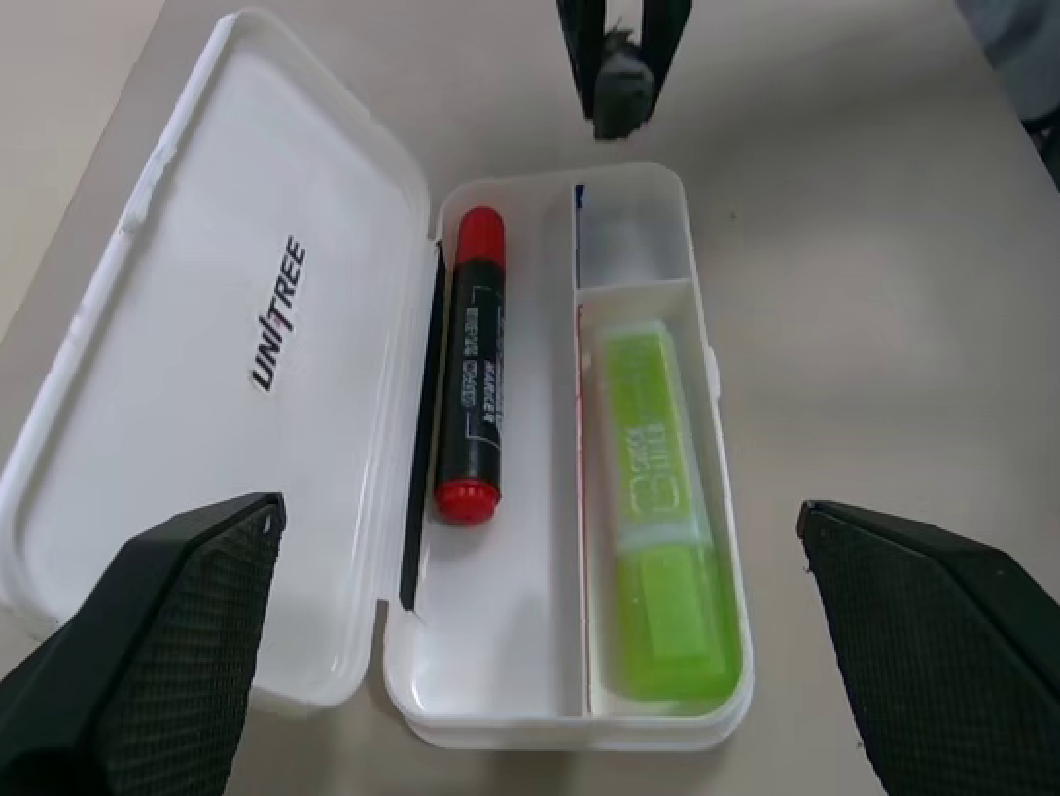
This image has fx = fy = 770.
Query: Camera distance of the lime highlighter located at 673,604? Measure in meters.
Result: 0.186 m.
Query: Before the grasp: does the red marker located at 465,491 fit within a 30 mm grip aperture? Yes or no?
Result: Yes.
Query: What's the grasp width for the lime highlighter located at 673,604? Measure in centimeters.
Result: Roughly 2.5 cm.
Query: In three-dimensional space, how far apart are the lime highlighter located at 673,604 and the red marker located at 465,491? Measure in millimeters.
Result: Around 64 mm, point to point.
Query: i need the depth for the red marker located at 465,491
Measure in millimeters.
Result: Depth: 214 mm.
